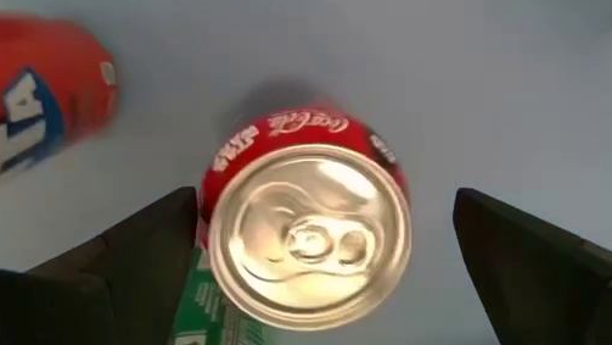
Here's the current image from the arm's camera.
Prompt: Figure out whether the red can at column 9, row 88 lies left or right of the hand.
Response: Left

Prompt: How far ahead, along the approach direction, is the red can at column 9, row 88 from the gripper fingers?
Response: 0.006 m

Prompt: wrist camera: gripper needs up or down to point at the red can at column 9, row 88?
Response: Up

